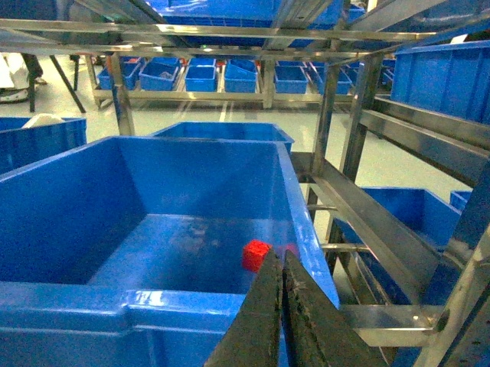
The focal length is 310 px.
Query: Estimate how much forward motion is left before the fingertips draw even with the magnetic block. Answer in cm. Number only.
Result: 28.5
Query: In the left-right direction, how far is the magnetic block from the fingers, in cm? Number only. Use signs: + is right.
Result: -0.7
